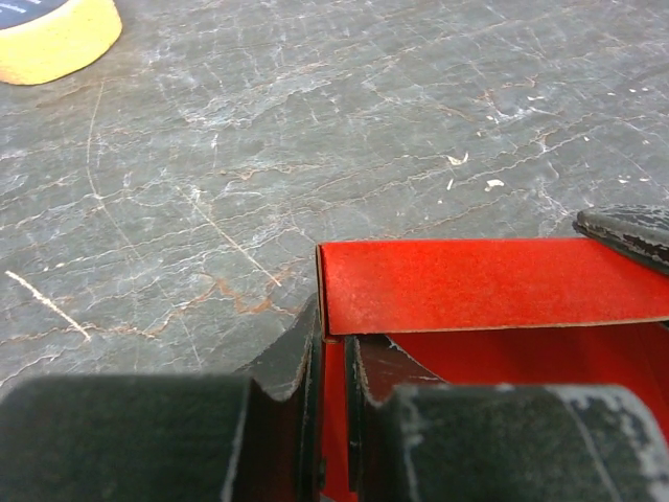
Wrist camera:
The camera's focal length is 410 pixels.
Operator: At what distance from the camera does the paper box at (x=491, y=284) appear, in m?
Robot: 0.101
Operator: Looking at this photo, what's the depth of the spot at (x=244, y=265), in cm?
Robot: 19.9
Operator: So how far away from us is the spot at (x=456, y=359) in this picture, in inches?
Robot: 6.4
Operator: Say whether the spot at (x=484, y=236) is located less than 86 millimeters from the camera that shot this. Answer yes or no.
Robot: no
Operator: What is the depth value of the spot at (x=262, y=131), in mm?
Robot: 250
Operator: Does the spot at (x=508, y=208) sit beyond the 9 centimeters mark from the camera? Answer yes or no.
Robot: yes
